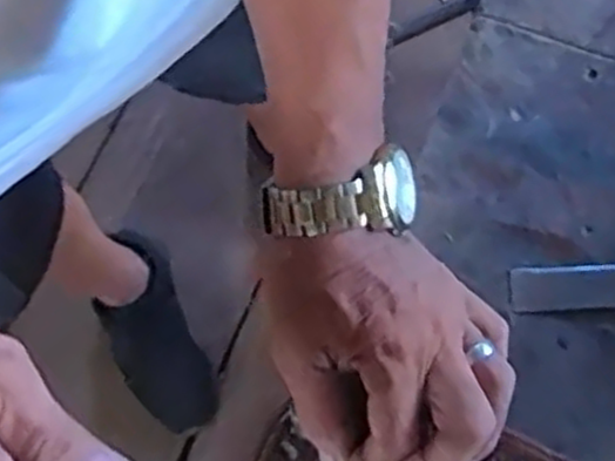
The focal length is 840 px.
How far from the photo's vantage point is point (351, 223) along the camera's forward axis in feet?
1.284

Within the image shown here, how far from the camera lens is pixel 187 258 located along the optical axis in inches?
46.88

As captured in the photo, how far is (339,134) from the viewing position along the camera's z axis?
1.232 ft

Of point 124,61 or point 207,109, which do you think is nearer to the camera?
point 124,61

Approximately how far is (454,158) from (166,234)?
761 millimetres

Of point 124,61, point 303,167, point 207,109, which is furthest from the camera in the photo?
point 207,109

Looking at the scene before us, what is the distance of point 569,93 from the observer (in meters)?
0.482

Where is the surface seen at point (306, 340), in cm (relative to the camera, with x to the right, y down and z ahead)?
(0.2, 5.0, 39.8)

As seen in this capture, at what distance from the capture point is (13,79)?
0.457 meters

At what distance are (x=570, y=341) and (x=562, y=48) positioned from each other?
177 mm

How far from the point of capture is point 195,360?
114.1cm

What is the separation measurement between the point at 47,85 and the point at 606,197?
0.323 m

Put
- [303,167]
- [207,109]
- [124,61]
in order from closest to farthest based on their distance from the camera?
1. [303,167]
2. [124,61]
3. [207,109]

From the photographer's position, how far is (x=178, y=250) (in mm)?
1192

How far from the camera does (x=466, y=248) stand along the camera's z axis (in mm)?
469

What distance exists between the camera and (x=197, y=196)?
1.217 meters

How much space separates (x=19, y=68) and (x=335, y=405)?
232mm

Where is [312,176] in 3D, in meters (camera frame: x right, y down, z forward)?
(0.004, -0.025, 0.381)

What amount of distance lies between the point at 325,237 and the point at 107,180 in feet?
2.804

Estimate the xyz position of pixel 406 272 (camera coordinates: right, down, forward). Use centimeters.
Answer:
(4.8, 1.9, 39.6)

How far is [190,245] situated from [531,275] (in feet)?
2.576
